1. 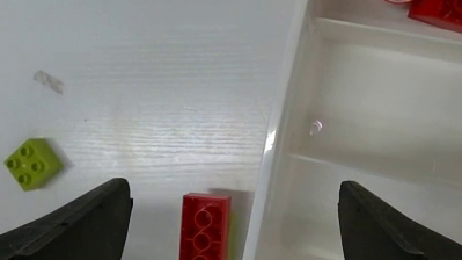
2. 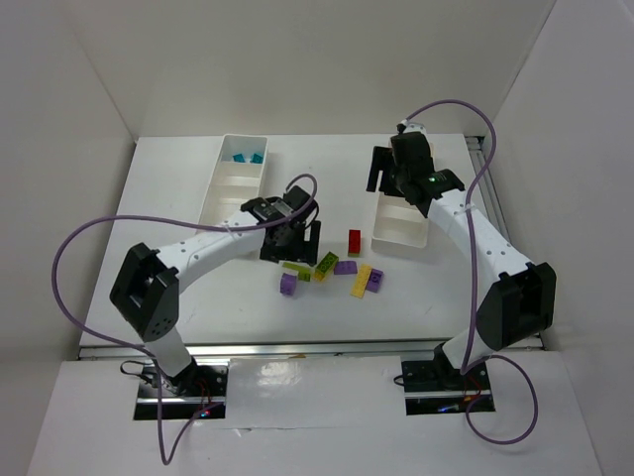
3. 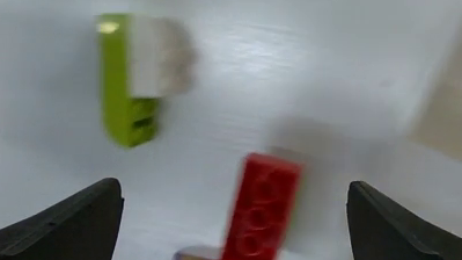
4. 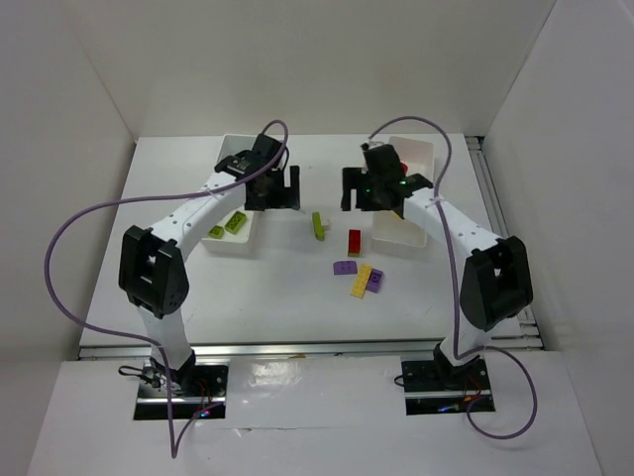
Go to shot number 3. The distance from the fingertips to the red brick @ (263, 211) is 0.10 m.
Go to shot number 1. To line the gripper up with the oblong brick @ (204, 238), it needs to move 0.03 m to the left.
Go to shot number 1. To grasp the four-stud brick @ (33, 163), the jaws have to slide left.
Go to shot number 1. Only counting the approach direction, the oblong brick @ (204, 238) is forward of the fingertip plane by 0.07 m.
